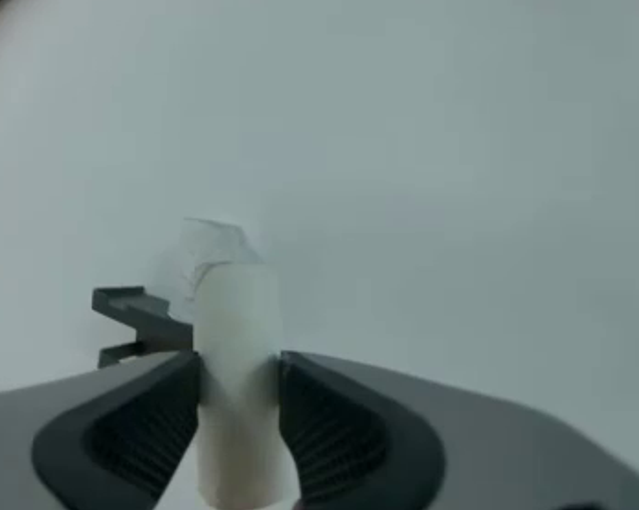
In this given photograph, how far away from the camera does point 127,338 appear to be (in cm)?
31.1

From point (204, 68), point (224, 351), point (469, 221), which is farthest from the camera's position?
point (204, 68)

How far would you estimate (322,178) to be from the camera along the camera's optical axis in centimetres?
29.7

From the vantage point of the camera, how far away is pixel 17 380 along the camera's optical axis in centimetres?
32.9

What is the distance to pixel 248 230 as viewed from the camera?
0.30 meters

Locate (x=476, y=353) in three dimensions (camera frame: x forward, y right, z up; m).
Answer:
(0.277, 0.161, -0.100)

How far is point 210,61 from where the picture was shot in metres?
0.32

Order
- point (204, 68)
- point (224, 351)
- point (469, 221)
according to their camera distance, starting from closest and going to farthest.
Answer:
point (224, 351), point (469, 221), point (204, 68)

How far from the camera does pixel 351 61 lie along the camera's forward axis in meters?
0.30

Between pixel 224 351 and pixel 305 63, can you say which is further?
pixel 305 63

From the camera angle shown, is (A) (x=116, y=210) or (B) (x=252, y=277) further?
(A) (x=116, y=210)

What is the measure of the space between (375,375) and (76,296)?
1.481 feet

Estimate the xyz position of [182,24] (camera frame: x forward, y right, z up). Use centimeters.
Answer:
(32.7, -20.9, 39.2)

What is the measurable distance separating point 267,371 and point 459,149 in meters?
0.29

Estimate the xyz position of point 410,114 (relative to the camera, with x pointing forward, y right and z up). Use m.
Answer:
(0.292, 0.109, 0.152)

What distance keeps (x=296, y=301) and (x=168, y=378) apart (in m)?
0.21

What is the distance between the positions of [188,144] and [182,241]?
13.3 cm

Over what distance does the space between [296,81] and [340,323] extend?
28.8 centimetres

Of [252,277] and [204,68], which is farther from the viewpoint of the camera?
[204,68]

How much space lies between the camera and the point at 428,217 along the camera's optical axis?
28.6cm

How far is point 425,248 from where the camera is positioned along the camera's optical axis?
286mm

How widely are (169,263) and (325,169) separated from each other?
0.724 ft

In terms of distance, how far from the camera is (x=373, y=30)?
0.30 metres
